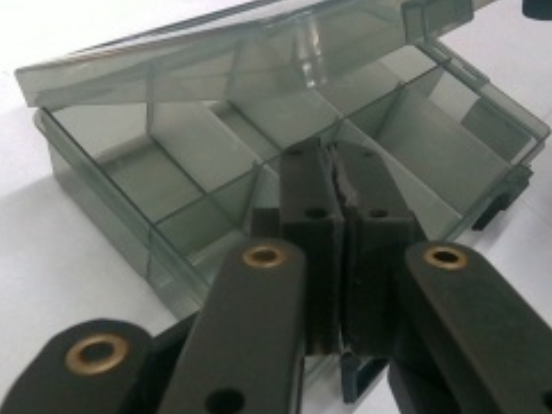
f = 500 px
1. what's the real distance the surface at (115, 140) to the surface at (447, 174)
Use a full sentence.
A straight line from the surface at (115, 140) to the surface at (447, 174) would be 153 mm long.
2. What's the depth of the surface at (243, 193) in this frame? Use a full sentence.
Measured from the camera, the surface at (243, 193) is 183 mm away.
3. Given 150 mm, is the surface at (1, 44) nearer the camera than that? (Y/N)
N
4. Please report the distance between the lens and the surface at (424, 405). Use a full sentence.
The surface at (424, 405) has a depth from the camera of 74 mm.
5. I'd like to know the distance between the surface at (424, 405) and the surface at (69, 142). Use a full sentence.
From the surface at (424, 405) to the surface at (69, 142) it is 138 mm.
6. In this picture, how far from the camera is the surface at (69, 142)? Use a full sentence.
From the look of it, the surface at (69, 142) is 165 mm from the camera.
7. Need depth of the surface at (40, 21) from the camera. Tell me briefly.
The surface at (40, 21) is at a depth of 260 mm.
